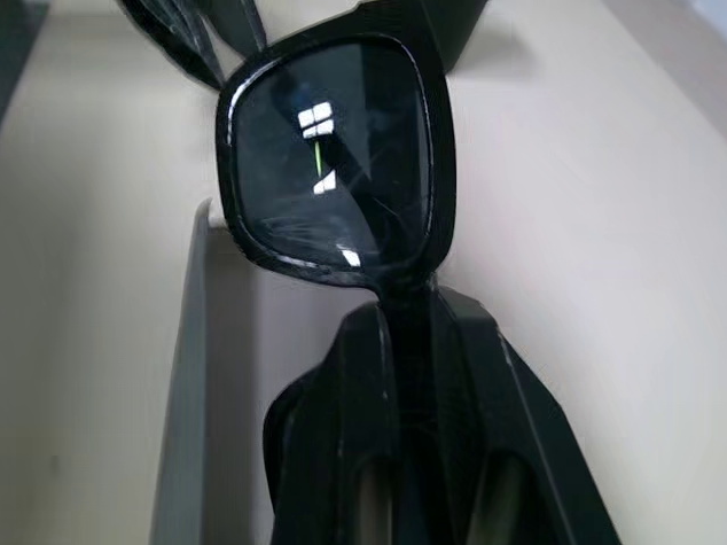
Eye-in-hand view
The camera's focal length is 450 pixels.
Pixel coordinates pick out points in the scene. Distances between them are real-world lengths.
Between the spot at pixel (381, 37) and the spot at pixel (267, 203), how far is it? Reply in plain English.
The actual distance between the spot at pixel (267, 203) and the spot at pixel (381, 37) is close to 4.7 centimetres.
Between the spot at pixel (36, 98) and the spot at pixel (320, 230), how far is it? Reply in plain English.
The actual distance between the spot at pixel (320, 230) and the spot at pixel (36, 98) is close to 25.2 centimetres.
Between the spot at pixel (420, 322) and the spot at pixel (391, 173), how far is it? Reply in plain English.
The actual distance between the spot at pixel (391, 173) and the spot at pixel (420, 322) is close to 3.4 centimetres.
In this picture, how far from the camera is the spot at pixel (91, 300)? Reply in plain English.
The range from the camera to the spot at pixel (91, 300) is 19.7 centimetres.
